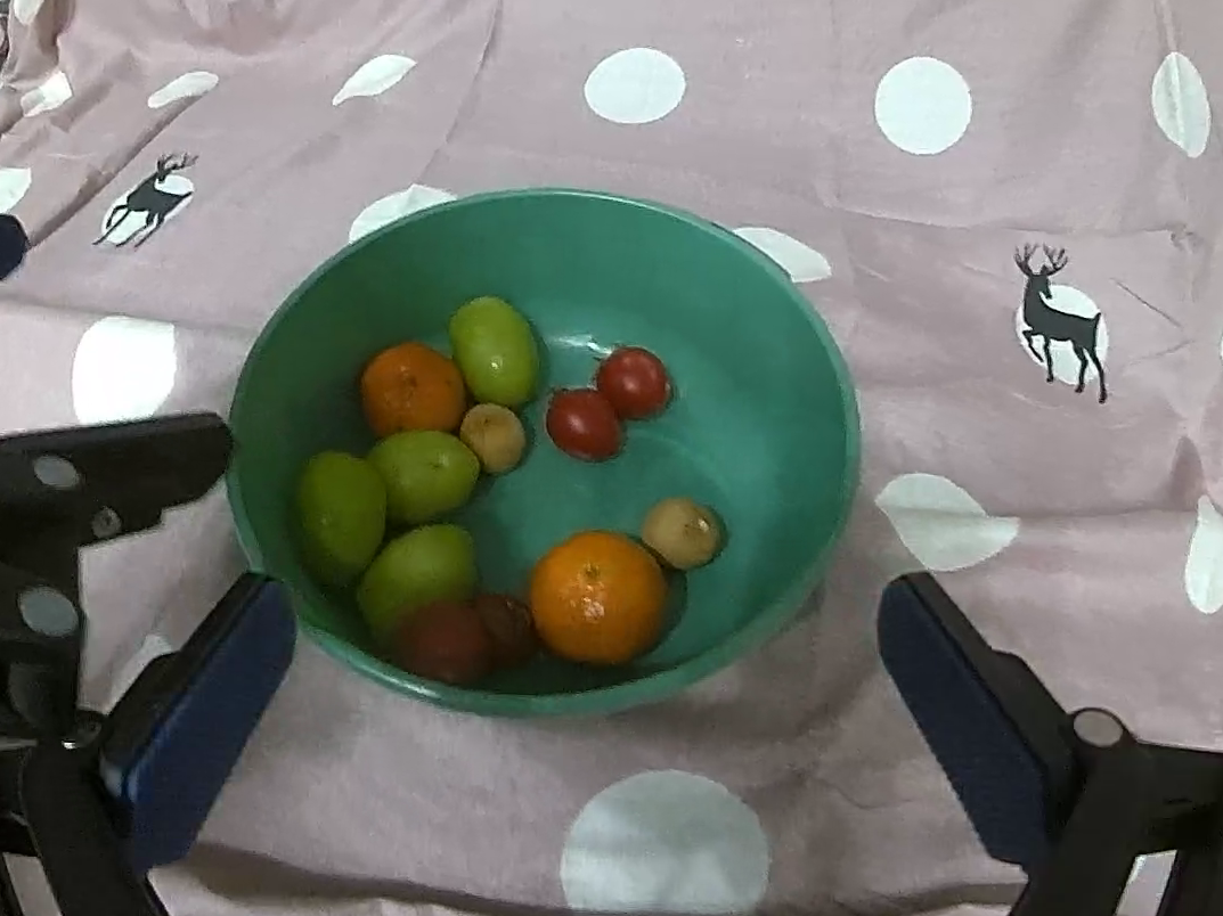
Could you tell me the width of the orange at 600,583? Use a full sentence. The real width of the orange at 600,583 is roughly 4.3 cm.
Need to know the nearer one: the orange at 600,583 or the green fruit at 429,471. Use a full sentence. Of the orange at 600,583 and the green fruit at 429,471, the shallower in depth is the orange.
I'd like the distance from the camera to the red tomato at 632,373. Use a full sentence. From where the picture was taken, the red tomato at 632,373 is about 28.8 cm away.
